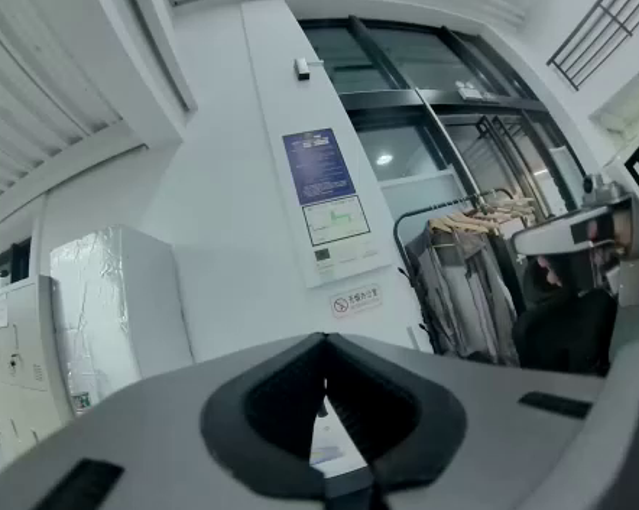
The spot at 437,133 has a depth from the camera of 1592 millimetres.
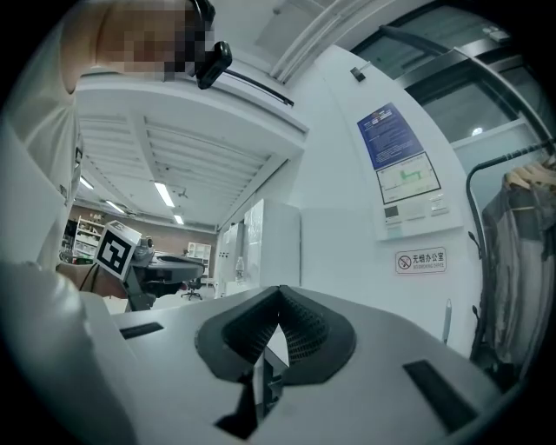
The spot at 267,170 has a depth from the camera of 1857 millimetres.
